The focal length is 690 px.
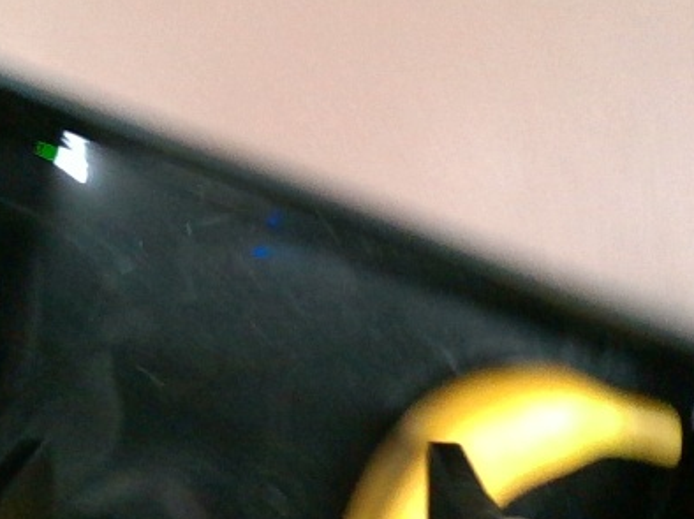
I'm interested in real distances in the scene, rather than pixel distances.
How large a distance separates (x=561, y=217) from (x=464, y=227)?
38mm

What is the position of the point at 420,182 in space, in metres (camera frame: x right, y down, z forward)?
(0.028, -0.030, 0.266)

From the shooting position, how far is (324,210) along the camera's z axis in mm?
262

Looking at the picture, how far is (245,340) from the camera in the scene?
0.26 meters

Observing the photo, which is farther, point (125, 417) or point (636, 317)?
point (125, 417)

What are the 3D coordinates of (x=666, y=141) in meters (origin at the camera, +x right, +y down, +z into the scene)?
(0.123, -0.046, 0.273)

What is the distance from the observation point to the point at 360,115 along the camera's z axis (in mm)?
263

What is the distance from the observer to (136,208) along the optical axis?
0.843ft

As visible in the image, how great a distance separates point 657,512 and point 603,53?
179mm

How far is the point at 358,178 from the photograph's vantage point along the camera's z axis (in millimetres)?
264

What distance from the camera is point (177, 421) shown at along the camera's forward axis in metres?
0.26

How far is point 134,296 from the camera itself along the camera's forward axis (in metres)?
0.26

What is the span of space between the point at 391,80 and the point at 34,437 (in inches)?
7.76

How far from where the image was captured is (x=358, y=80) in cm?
26.2

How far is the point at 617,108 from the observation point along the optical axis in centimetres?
27.1

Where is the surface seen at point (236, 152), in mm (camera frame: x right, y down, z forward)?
(-43, -42, 260)

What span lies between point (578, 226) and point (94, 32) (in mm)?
202

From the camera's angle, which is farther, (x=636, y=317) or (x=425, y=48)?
(x=425, y=48)

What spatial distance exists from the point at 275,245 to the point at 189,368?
0.192 feet

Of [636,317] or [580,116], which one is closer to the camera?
[636,317]

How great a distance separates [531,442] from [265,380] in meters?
0.10
